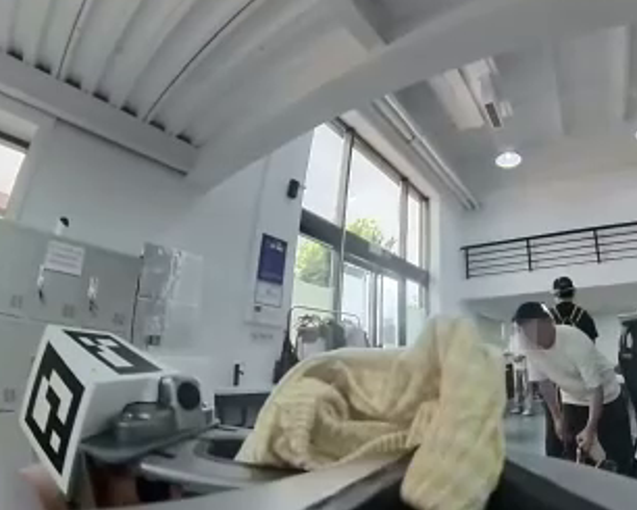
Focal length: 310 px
**Question:** So how far away from us is the spot at [411, 315] in this picture? Round it. Tell me briefly.
**Answer:** Close to 561cm.

**Question:** The spot at [359, 23] — depth? Round it. Answer in a sentence.
**Answer:** The depth is 133cm.

**Question:** Give the 3D distance separating the spot at [465, 286] and the spot at [411, 315]. Round it. Tell me briefly.
**Answer:** About 193cm, straight-line.

**Question:** What distance separates the spot at [175, 211] from the camera? Round it. Answer in a sentence.
**Answer:** I'd say 276cm.

**Question:** how far away is the spot at [635, 63] from the camera in this shot
Round it. Tell me briefly.
**Answer:** 337cm or so.

**Question:** The spot at [465, 286]: more than 500cm from the lens or not? (yes/no)
**Answer:** Yes.

**Question:** Identify whichever of the spot at [230, 32] and the spot at [354, 269] lies farther from the camera. Answer in a sentence.
**Answer:** The spot at [354, 269], it's more distant.

**Question:** Give an estimate of the distance between the spot at [635, 63] and the spot at [359, 23]. Round it. Tell me briefly.
**Answer:** Around 626cm, point to point.

